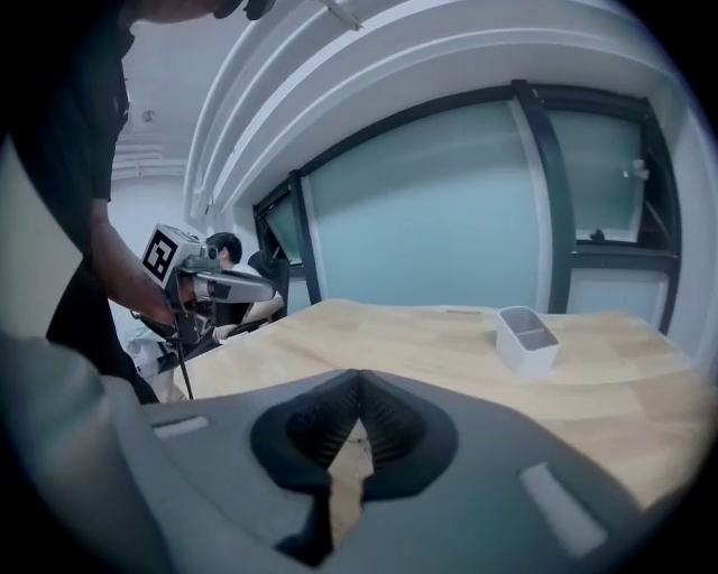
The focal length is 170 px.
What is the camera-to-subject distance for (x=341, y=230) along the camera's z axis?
49.98 inches

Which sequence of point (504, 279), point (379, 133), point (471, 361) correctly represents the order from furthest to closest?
1. point (379, 133)
2. point (504, 279)
3. point (471, 361)

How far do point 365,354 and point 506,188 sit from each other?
3.290 feet

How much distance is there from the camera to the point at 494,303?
80.2cm

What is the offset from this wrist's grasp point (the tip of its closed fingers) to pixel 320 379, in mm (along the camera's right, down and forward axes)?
(-18, 4, -11)

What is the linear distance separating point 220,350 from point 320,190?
1.324 metres

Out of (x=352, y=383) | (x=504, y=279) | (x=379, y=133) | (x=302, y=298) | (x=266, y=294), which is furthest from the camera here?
(x=302, y=298)

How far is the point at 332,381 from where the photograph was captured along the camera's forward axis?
9.5 centimetres

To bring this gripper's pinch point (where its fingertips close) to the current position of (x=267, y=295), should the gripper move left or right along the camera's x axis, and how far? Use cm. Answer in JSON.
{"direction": "left", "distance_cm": 11.2}

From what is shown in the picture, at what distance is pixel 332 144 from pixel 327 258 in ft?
2.985

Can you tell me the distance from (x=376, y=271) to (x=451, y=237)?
54.2cm

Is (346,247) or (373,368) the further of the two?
(346,247)

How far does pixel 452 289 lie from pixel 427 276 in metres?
0.167

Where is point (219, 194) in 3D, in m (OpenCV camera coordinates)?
(-1.685, -1.107, 1.521)

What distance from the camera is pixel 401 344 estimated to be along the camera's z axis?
1.399 feet

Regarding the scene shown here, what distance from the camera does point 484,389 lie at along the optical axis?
0.756 feet

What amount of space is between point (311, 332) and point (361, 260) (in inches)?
30.29

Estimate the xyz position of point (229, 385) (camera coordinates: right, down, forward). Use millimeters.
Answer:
(-319, 239, 316)

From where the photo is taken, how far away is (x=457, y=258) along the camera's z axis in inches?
33.95

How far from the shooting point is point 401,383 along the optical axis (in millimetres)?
91

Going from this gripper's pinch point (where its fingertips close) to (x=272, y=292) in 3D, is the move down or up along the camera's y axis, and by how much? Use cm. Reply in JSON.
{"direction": "up", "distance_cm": 4.7}

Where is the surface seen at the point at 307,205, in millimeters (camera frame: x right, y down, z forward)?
(-470, -729, 1393)

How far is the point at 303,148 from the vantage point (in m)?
1.001

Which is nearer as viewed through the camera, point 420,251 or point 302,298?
point 420,251

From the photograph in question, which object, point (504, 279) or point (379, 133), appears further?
point (379, 133)

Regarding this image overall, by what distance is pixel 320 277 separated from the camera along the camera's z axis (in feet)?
5.004

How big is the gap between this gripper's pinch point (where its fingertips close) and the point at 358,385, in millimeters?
14
